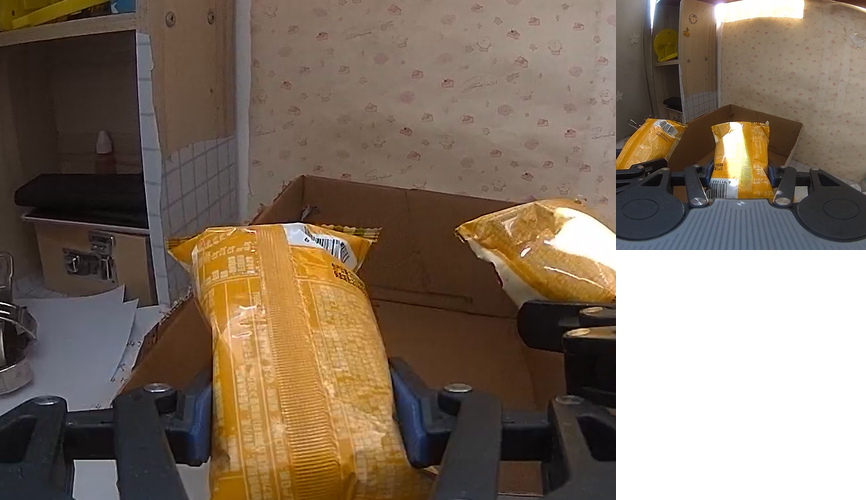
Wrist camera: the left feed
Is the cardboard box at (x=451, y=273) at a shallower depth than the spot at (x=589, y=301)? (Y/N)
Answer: N
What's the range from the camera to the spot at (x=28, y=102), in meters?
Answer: 0.442 meters
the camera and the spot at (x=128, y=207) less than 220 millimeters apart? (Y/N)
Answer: N
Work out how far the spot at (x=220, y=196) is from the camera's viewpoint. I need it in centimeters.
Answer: 45.3 centimeters
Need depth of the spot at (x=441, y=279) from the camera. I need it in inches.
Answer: 17.9 inches
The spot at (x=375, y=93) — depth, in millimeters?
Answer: 408 millimeters
